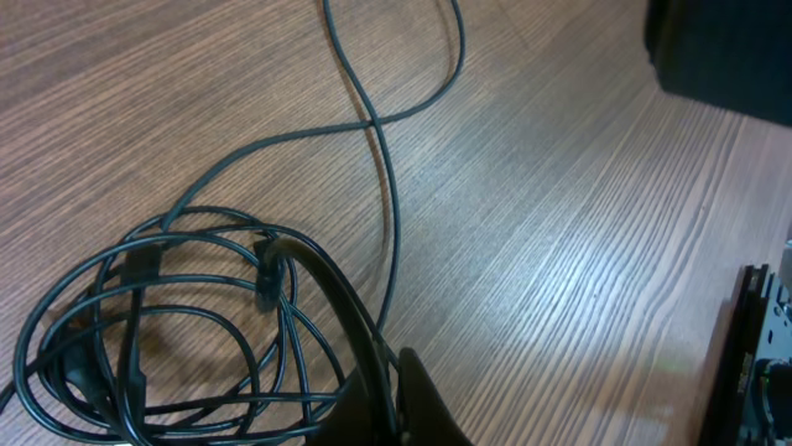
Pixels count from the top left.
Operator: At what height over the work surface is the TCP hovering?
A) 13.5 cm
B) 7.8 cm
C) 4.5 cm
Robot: A
